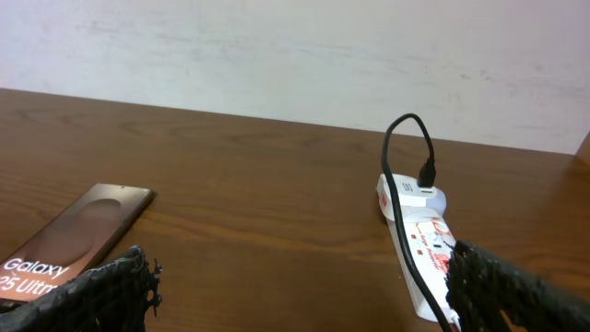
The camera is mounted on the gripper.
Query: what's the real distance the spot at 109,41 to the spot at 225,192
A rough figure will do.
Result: The distance is about 42 centimetres.
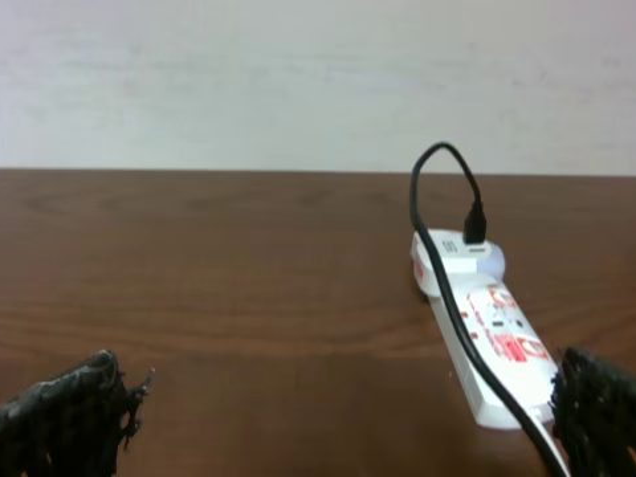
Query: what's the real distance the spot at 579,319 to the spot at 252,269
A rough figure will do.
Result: The distance is about 29 centimetres.
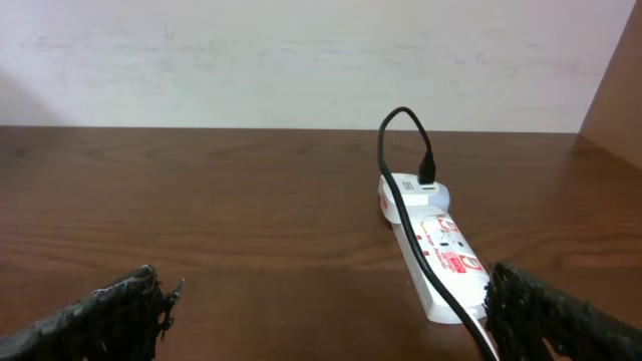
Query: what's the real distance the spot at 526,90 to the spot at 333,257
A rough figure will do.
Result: The distance is about 51 centimetres.
